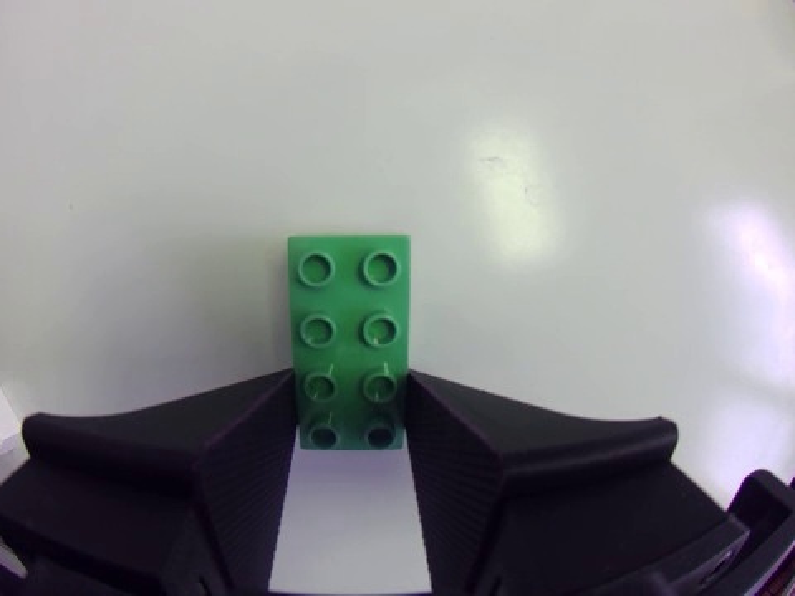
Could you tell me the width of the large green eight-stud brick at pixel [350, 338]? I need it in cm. Something like 3.3 cm.
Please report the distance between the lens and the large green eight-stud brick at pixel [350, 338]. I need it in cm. Roughly 10.6 cm from the viewpoint.
